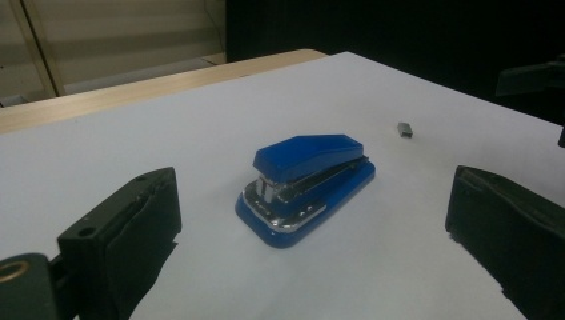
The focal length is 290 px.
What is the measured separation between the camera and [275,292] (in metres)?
0.175

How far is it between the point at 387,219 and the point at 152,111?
0.877ft

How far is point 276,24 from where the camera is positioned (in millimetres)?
1176

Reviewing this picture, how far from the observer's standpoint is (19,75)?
3.514ft

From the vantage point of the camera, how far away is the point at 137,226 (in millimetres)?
68

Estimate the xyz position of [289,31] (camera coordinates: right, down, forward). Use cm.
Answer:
(2.7, -50.6, 113.3)

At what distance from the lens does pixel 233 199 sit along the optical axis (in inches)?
9.14

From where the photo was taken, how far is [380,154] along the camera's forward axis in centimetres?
31.4

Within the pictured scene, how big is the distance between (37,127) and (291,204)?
0.840ft

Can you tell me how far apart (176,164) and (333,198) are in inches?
5.51

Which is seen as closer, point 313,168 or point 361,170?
point 313,168

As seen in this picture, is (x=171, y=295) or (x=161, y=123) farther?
(x=161, y=123)

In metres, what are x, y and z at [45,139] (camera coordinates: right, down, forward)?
(-0.215, -0.019, 0.261)

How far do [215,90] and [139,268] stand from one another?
0.343 m

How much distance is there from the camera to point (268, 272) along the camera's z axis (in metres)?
0.185

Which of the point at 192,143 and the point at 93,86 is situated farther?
the point at 93,86

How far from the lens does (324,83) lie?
454 millimetres

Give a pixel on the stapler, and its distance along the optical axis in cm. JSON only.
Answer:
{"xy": [304, 184], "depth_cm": 21.6}
